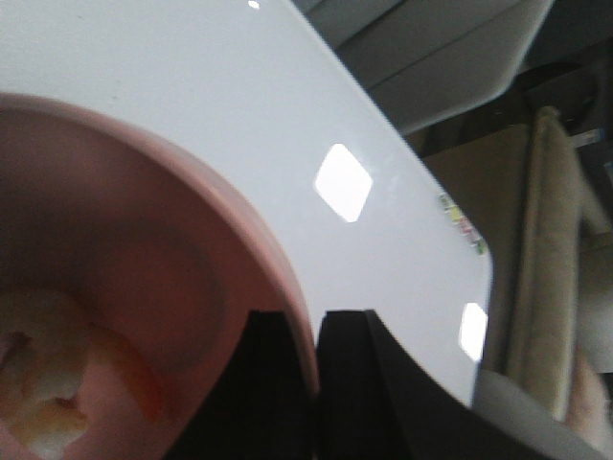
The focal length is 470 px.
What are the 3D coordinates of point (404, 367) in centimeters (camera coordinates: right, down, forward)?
(1.8, 2.8, 9.0)

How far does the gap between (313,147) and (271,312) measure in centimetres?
44.4

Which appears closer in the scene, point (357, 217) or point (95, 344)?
point (95, 344)

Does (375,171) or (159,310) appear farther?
(375,171)

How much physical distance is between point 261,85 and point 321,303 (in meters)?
0.24

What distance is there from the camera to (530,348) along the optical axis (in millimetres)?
977

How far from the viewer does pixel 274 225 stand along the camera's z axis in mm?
468

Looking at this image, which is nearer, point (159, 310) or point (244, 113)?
point (159, 310)

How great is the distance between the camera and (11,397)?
14.9 cm

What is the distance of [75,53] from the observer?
14.43 inches

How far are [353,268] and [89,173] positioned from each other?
16.70 inches

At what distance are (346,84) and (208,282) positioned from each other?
51.2 cm

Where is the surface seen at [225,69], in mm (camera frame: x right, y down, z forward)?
(-86, -152, 474)

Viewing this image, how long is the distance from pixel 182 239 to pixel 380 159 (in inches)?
20.15

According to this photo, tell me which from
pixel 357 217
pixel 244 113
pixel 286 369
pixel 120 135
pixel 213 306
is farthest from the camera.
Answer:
pixel 357 217

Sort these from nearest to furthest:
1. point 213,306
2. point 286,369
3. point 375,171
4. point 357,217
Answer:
1. point 286,369
2. point 213,306
3. point 357,217
4. point 375,171

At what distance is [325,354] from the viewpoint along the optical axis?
97mm

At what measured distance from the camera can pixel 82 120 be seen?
12.1 cm

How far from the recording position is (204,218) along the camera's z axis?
14.3cm

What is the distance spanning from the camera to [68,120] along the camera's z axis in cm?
12.1

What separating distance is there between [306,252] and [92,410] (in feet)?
1.12

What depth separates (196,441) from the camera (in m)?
0.07

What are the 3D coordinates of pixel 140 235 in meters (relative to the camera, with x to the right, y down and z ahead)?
(-0.054, 0.005, 0.149)
